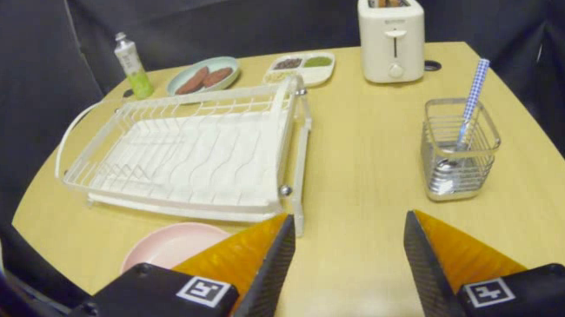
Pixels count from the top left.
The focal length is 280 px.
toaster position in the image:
x=391, y=34
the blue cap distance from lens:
No blue cap visible
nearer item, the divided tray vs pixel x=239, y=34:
The divided tray
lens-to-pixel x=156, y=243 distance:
316 mm
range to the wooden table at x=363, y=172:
378 mm
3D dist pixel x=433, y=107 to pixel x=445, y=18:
459 mm
